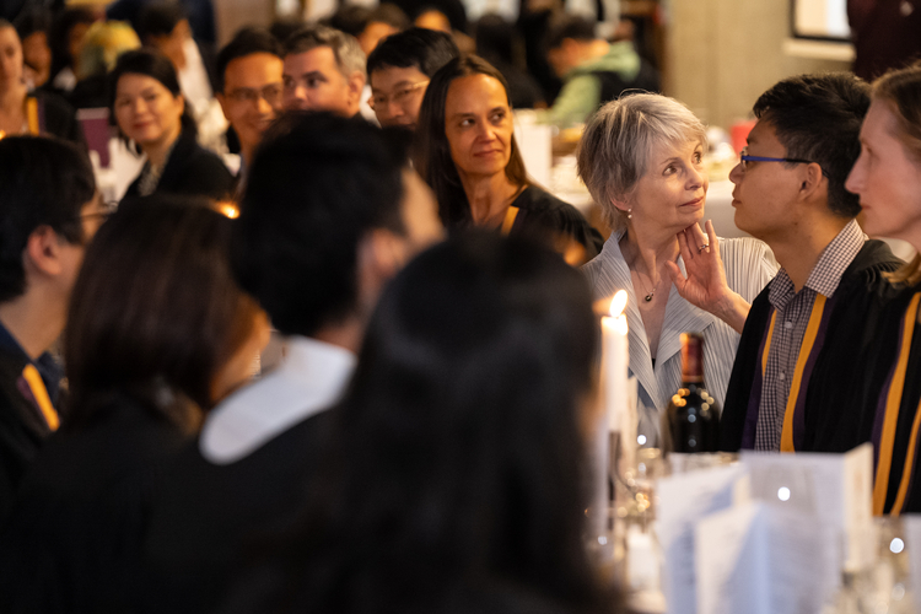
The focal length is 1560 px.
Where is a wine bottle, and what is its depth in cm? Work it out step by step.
Location: (691, 405)
Edges: (690, 452), (693, 333)
Size in pixels = √((693 - 690)² + (452 - 333)²) = 119 px
Real size ≈ 15.7 cm
Depth = focal length · real size / size in pixels = 1560 · 15.7 / 119 = 205.8 cm
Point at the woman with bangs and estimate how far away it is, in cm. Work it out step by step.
Location: (662, 243)
Edges: (635, 96), (657, 442)
Size in pixels = √((657 - 635)² + (442 - 96)²) = 347 px
Real size ≈ 61.3 cm
Depth = focal length · real size / size in pixels = 1560 · 61.3 / 347 = 275.6 cm
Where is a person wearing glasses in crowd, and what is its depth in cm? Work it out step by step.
Location: (809, 275)
Edges: (787, 448), (813, 76)
Size in pixels = √((813 - 787)² + (448 - 76)²) = 373 px
Real size ≈ 59.6 cm
Depth = focal length · real size / size in pixels = 1560 · 59.6 / 373 = 249.3 cm
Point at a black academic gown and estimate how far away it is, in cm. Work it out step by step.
Location: (830, 361)
Edges: (737, 450), (892, 253)
Size in pixels = √((892 - 737)² + (450 - 253)²) = 251 px
Real size ≈ 37.3 cm
Depth = focal length · real size / size in pixels = 1560 · 37.3 / 251 = 231.8 cm
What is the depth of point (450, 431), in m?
1.422
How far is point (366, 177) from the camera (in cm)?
178.8
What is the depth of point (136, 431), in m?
1.917
